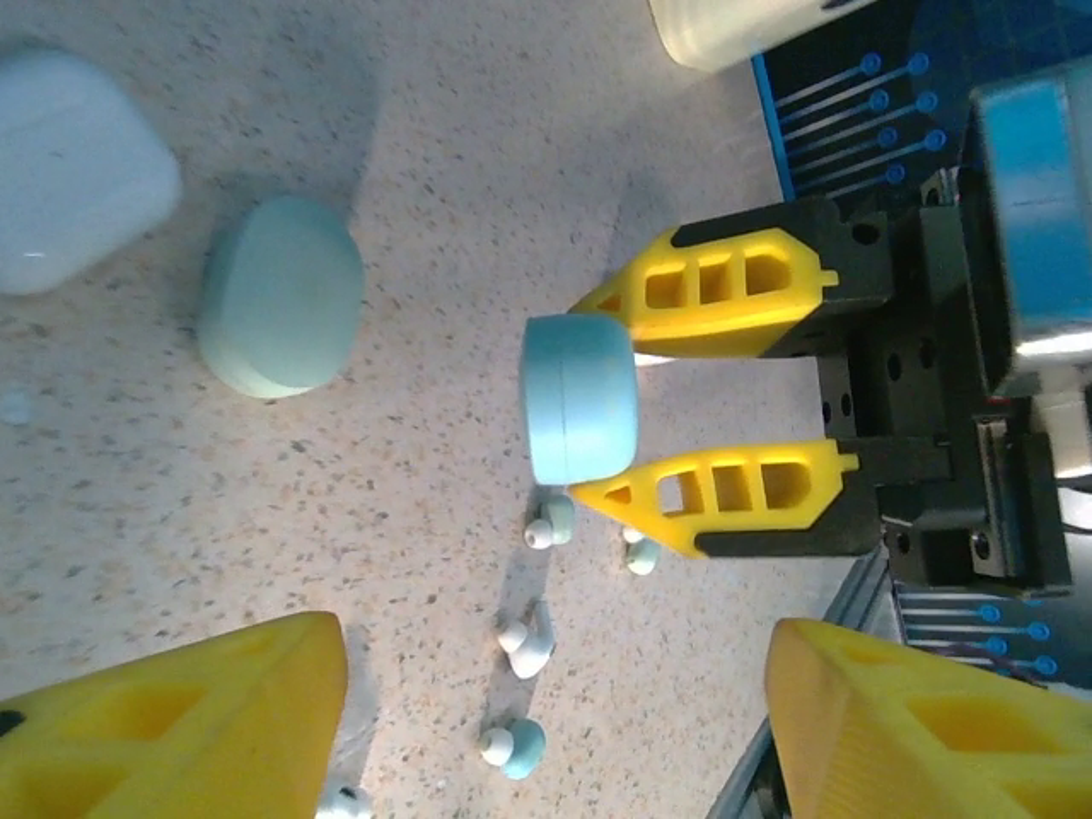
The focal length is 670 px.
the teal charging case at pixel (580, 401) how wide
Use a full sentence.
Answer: The span of the teal charging case at pixel (580, 401) from edge to edge is 0.026 meters.
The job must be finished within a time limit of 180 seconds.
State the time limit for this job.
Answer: The time limit is 180 seconds.
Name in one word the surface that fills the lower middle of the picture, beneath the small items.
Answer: Table
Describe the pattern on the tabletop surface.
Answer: Small brown and grey speckles
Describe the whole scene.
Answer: A robot gripper with yellow fingers is at a small rounded teal case above a speckled tabletop. Other rounded cases in white and pale teal lie to the left, and several small white and teal pieces are scattered near the middle. Another pair of yellow fingers shows at the bottom edge of the view.
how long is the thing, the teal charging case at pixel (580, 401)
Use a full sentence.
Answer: At full length, the teal charging case at pixel (580, 401) measures close to 0.037 meters.
